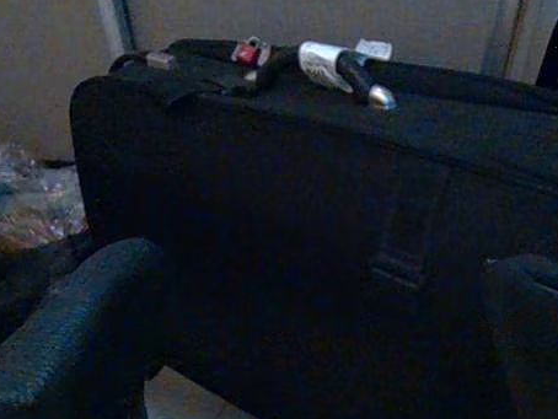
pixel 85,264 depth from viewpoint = 84 mm
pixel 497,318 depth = 91 mm
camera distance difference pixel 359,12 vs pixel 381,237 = 225 mm
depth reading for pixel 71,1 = 865 mm
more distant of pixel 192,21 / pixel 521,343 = pixel 192,21
